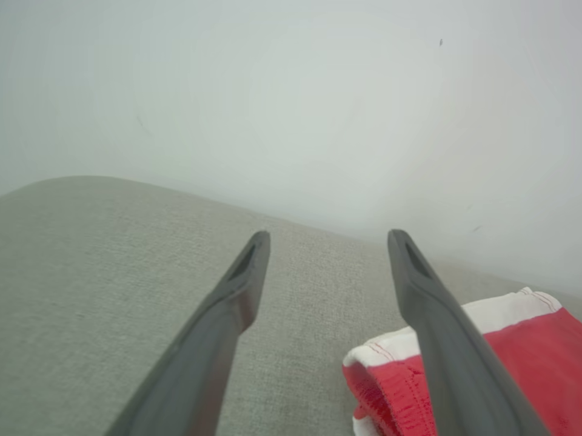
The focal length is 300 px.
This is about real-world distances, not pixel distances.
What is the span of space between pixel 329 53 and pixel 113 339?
0.401 m

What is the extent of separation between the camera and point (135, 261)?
0.243 meters

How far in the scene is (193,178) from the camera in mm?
525

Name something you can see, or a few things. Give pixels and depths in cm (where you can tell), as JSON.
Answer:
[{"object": "garment", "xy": [581, 370]}, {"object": "pale wall", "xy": [327, 90], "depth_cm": 42.1}]

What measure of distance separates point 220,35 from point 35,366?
41.9 centimetres

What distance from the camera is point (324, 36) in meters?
0.392

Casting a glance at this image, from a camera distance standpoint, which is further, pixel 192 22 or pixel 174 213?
pixel 192 22

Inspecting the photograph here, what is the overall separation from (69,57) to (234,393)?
1.797 ft

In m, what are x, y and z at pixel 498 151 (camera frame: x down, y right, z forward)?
(-0.102, 0.313, 0.408)

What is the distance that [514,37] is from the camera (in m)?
0.343

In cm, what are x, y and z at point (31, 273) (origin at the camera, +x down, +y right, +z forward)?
(3.9, -18.1, 21.8)

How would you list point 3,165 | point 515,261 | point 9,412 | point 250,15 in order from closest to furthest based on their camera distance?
1. point 9,412
2. point 250,15
3. point 515,261
4. point 3,165

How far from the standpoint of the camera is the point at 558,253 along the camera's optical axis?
0.457 m

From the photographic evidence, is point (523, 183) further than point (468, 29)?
Yes

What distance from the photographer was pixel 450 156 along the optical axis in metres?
0.426

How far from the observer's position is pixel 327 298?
0.803 feet

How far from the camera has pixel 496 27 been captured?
0.344 meters

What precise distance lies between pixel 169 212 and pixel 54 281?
4.63 inches
